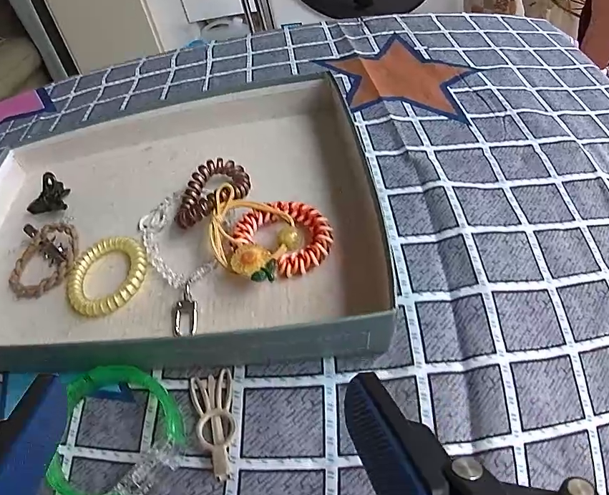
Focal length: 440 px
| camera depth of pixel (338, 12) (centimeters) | 118.5 |
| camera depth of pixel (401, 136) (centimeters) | 30.6 |
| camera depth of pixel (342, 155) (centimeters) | 29.7 |
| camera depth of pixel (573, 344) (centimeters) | 19.3 |
